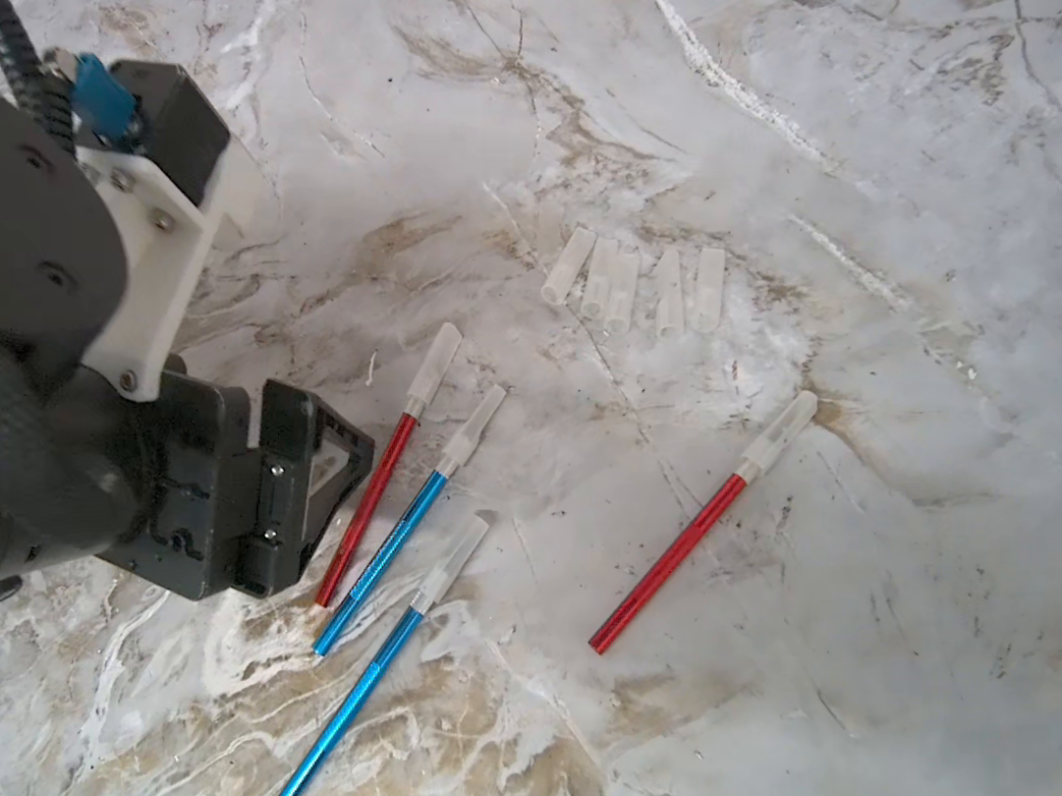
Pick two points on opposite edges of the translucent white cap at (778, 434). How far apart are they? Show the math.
Physical size ~ 4.9 cm
Edges: (741, 477), (813, 394)
Size in pixels = sqrt((813 - 741)**2 + (477 - 394)**2) = 110 px
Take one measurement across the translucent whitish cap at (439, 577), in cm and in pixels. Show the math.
Physical size ~ 4.9 cm
Edges: (416, 610), (482, 519)
Size in pixels = sqrt((482 - 416)**2 + (610 - 519)**2) = 112 px
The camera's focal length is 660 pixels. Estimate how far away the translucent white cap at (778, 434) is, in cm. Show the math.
Distance from the camera = focal length * physical size / size in pixels = 660 * 4.9 / 110 = 29.4 cm
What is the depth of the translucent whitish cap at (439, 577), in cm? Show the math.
Distance from the camera = focal length * physical size / size in pixels = 660 * 4.9 / 112 = 28.9 cm
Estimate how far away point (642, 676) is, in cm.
27.6
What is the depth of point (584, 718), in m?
0.274
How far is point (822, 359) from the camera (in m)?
0.303
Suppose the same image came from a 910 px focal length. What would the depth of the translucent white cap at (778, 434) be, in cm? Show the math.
Distance from the camera = focal length * physical size / size in pixels = 910 * 4.9 / 110 = 40.5 cm
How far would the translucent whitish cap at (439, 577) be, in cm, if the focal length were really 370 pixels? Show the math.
Distance from the camera = focal length * physical size / size in pixels = 370 * 4.9 / 112 = 16.2 cm
